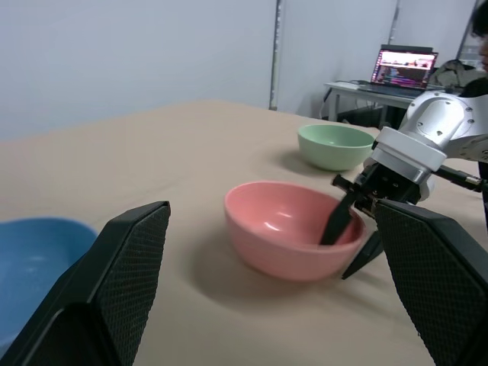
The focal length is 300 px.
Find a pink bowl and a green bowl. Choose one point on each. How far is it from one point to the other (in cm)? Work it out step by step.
Pink bowl: pixel (277, 219), depth ~ 33.2 cm
Green bowl: pixel (321, 144), depth ~ 47.7 cm
Offset in the image plane ~ 13.3 cm
Depth offset = 47.7 - 33.2 = 14.5 cm
Distance = sqrt(offset in the image plane**2 + depth offset**2) = sqrt(13.3**2 + 14.5**2) = 19.7 cm
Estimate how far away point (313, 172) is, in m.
0.504
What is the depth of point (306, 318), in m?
0.240
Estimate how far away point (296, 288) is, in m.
0.267
